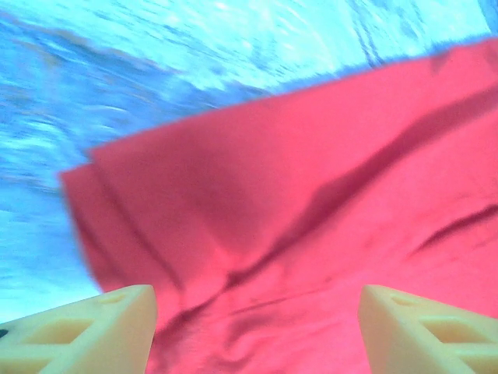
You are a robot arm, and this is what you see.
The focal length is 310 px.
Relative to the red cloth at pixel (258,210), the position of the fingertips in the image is lower.
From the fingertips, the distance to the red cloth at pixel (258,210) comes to 5.0 cm.
